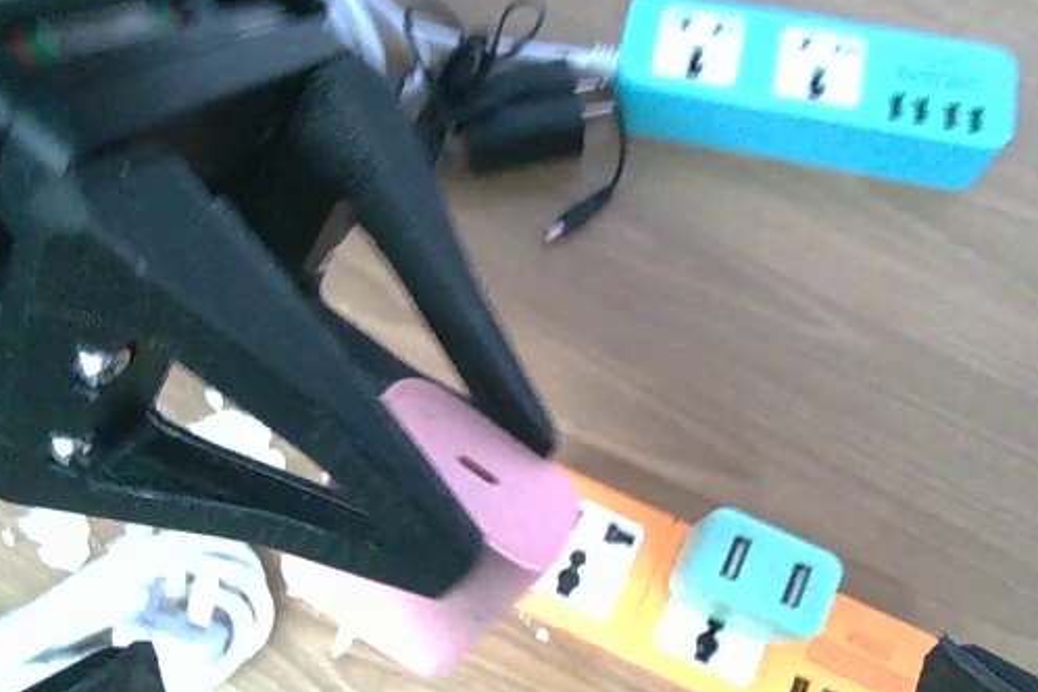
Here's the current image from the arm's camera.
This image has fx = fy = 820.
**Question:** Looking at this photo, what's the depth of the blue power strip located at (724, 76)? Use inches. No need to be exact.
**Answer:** I'd say 13 inches.

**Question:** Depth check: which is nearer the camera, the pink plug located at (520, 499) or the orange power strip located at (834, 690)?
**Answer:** The pink plug is nearer the lens.

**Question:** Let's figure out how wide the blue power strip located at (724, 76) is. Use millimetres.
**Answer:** Around 58 millimetres, I'd say.

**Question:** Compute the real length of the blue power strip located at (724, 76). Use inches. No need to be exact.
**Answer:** I'd guess 6 inches.

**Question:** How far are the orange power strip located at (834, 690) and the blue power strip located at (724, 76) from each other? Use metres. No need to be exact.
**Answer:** Roughly 0.24 metres.

